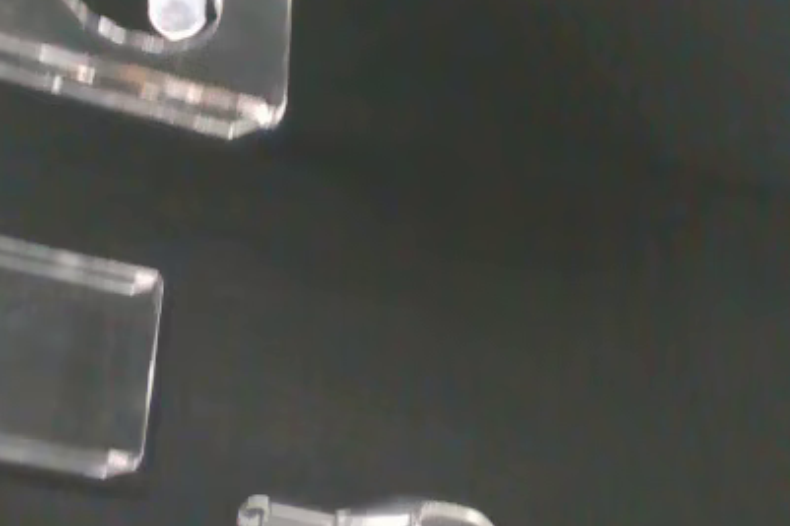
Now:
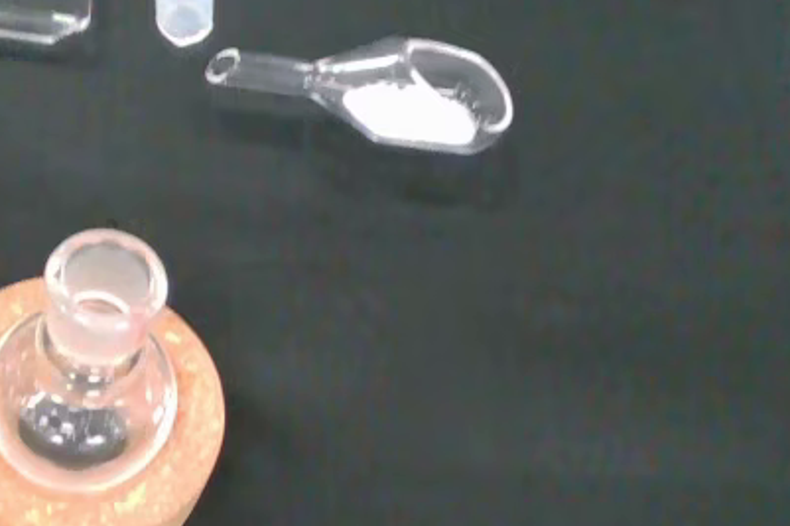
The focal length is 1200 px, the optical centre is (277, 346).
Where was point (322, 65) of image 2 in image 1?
[341, 516]
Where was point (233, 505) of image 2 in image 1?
out of view
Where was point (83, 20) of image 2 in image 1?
[136, 459]
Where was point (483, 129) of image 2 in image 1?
out of view
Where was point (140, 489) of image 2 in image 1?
out of view
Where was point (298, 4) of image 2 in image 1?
[323, 444]
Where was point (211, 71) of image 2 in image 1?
[243, 515]
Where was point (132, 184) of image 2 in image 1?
out of view
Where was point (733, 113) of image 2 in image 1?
out of view
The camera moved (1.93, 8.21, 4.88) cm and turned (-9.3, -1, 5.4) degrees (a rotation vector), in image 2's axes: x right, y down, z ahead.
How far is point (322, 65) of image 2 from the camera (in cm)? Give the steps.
In image 1: (341, 516)
Lens distortion: small
Without the rotation = (341, 516) rotated by (9.3, 1, -5.4) degrees = (368, 313)
Shift in y = 313 − 65 = 248 px
Pixels from centre = 313 − 346 = -33 px
Depth = (focal length × move down − pixels from centre × move ahead) / shift = (1200 × 8.21 − (-33) × 4.88) / 248 = (9852 − (-161.04)) / 248 = 10013.04 / 248 = 40.4 cm
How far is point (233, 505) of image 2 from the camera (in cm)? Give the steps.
In image 1: out of view, so can't triangulate
Depth by eye ≈ 34.1 cm
